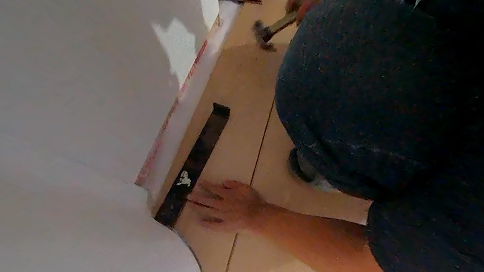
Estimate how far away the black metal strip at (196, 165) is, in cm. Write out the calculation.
Opposite edges: (224, 105), (162, 224)
Actual span ≈ 34.2 cm
Span in the image = √((224 - 162)² + (224 - 105)²) = 134 px
Focal length ≈ 230 px
Distance from the camera = focal length · actual span / span in the image = 230 · 34.2 / 134 = 58.7 cm
